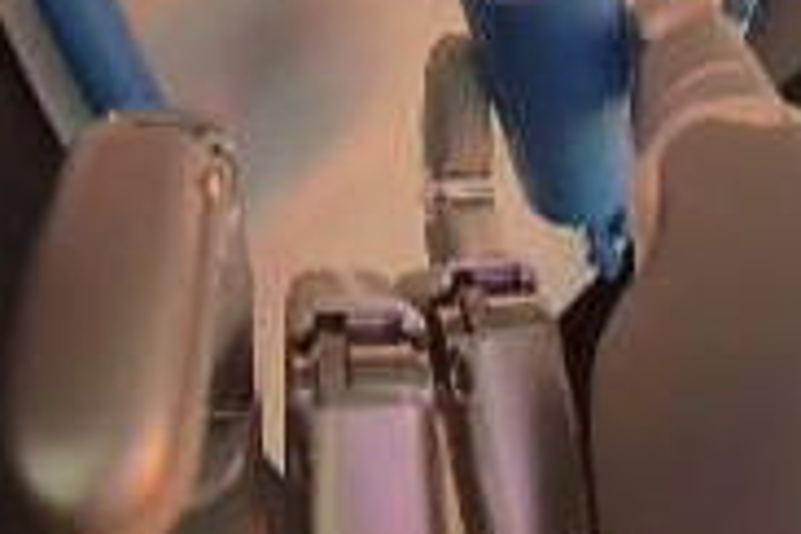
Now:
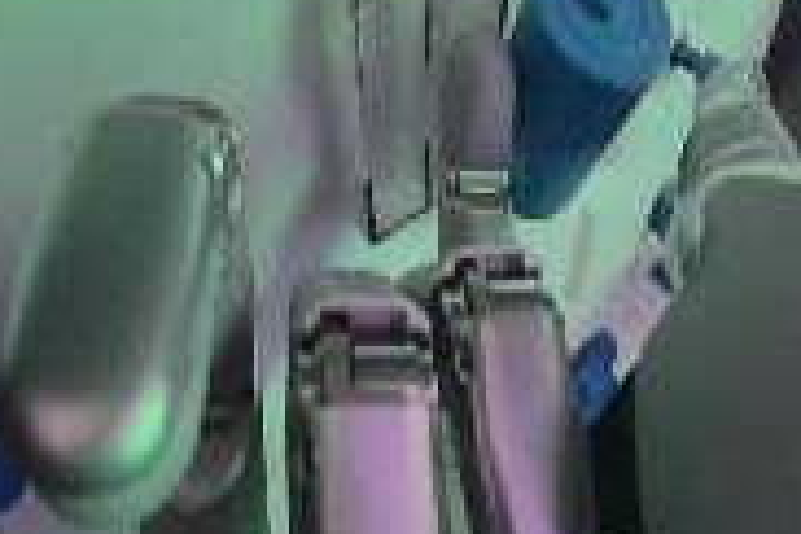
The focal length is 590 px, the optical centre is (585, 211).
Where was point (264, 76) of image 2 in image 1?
out of view
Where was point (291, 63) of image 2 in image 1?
out of view
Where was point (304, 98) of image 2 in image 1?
out of view
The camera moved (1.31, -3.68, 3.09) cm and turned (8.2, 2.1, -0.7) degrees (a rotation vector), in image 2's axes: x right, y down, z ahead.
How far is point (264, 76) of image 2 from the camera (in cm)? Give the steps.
Same point in image 1: out of view, so can't triangulate
Depth by eye: about 11.1 cm
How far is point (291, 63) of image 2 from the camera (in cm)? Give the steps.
Same point in image 1: out of view, so can't triangulate
Depth by eye: about 11.5 cm
